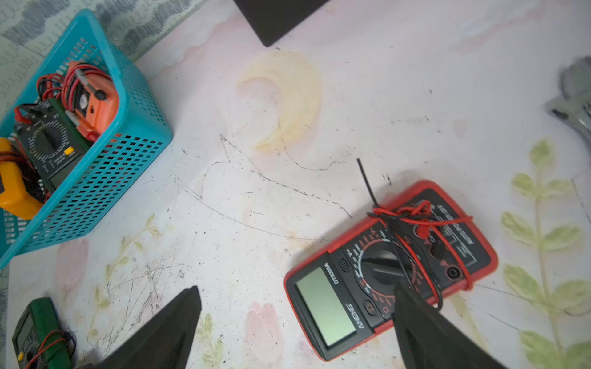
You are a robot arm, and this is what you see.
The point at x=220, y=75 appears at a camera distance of 14.0 inches.
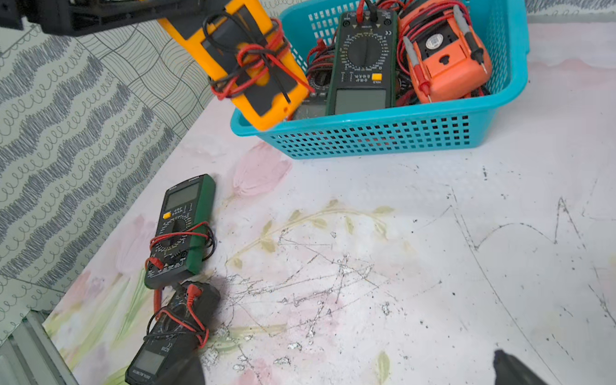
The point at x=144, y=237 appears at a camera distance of 22.4 inches.
